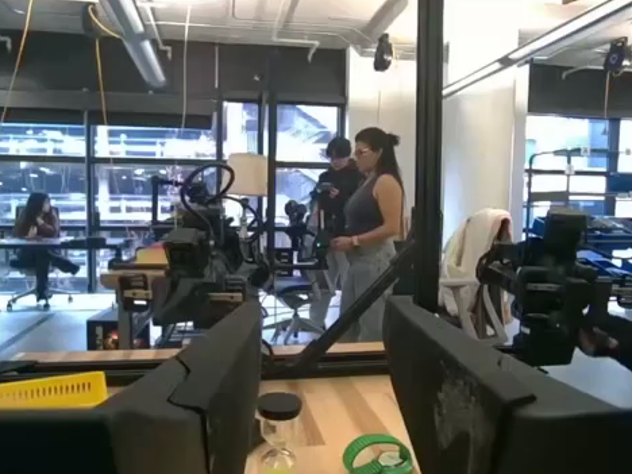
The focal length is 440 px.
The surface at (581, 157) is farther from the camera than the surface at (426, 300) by 374 cm.
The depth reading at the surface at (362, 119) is 444 cm.
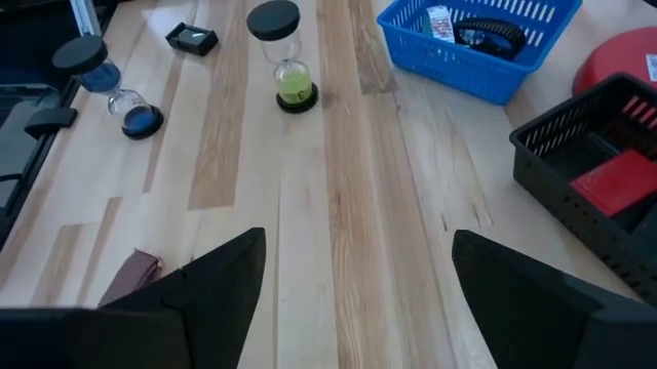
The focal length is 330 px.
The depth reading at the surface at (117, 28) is 50 cm.
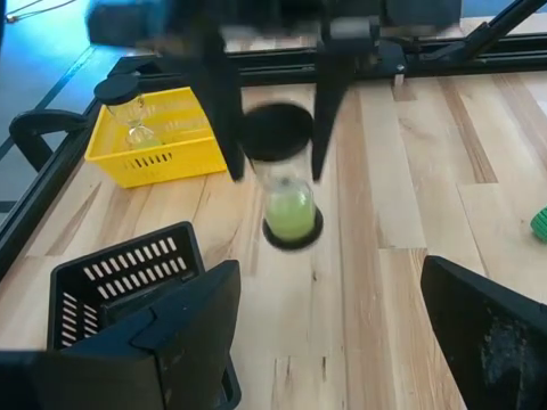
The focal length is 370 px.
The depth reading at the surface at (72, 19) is 339 cm.
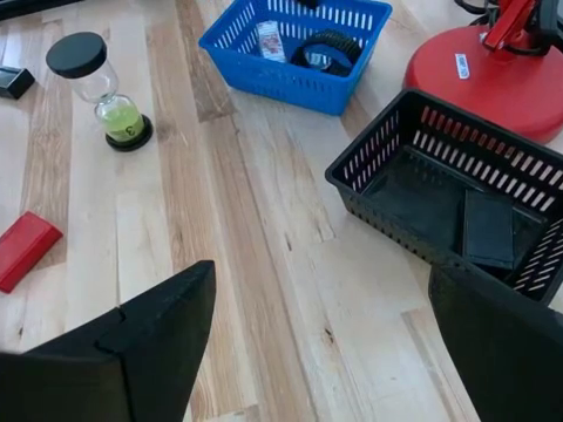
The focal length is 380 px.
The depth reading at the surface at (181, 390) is 8 cm.
